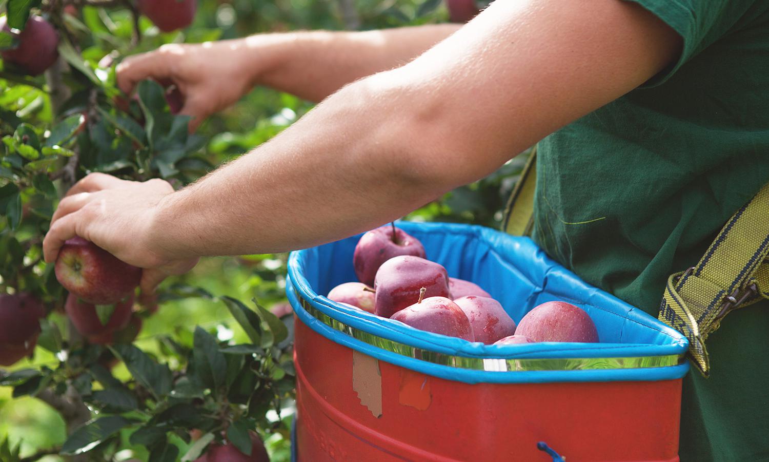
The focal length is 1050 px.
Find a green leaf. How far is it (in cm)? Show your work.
Position in the image: (93, 434)
Edge pixels: (61, 451), (125, 418)
Apparent size = sqrt((125 - 61)^2 + (451 - 418)^2) = 72 px
True size: about 6.8 cm
Depth = focal length * true size / apparent size = 1050 * 6.8 / 72 = 99.2 cm
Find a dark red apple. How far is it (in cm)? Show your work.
Position in the image: (95, 272)
Edge pixels: (57, 257), (133, 289)
Apparent size = sqrt((133 - 57)^2 + (289 - 257)^2) = 82 px
True size: about 7.6 cm
Depth = focal length * true size / apparent size = 1050 * 7.6 / 82 = 97.3 cm
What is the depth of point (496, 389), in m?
0.71
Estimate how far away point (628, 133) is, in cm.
84.2
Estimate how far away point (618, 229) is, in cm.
85.9
